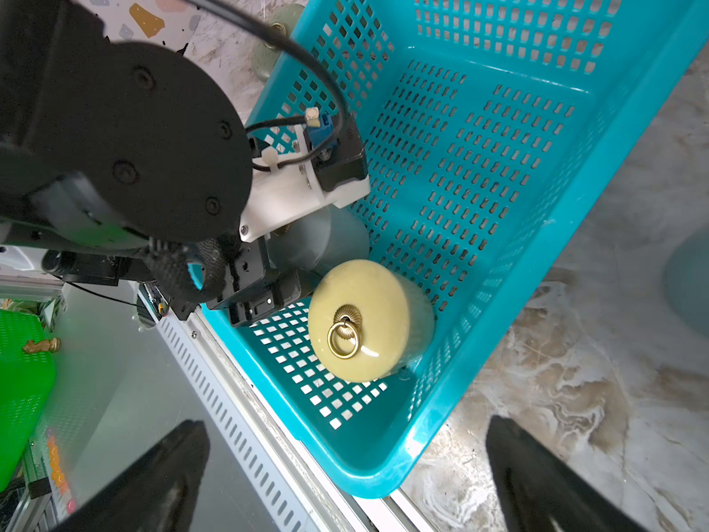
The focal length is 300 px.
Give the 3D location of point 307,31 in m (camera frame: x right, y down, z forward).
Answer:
(-0.039, -0.182, 0.247)

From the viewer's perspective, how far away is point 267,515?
319mm

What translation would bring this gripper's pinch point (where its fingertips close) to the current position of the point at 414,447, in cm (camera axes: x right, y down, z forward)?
(3.4, 4.3, 7.0)

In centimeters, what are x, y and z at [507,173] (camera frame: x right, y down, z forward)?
(13.2, -7.5, 26.1)

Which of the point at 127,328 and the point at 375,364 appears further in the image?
the point at 127,328

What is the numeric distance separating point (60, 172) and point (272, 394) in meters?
0.17

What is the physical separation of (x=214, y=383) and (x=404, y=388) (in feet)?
0.86

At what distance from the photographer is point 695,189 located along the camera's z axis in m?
0.21

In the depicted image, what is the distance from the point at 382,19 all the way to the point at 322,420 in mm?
327

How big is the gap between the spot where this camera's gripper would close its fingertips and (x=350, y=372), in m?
0.11

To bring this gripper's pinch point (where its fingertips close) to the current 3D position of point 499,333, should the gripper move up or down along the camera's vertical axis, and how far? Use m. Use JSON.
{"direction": "up", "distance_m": 0.018}

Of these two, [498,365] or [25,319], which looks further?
[25,319]

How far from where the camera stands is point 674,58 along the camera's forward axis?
0.463 ft

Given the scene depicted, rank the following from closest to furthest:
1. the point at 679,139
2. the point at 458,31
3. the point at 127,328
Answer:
the point at 679,139 → the point at 458,31 → the point at 127,328

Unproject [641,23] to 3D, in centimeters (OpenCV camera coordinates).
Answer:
(18.2, -14.3, 19.2)

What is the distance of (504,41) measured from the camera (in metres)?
0.26

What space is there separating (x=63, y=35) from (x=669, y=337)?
329mm

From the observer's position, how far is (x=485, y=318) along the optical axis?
0.509ft

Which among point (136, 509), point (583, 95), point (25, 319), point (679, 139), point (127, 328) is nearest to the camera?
point (136, 509)

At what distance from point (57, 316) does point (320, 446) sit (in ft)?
2.46

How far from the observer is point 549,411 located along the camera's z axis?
0.23m

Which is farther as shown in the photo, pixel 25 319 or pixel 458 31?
pixel 25 319

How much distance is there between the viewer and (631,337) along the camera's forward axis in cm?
21.3

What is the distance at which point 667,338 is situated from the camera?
0.20 m

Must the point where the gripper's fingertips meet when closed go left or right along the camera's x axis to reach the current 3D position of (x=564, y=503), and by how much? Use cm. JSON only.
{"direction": "right", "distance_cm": 4.7}

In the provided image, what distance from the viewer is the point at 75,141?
80mm

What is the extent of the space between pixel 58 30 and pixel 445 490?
32.6 centimetres
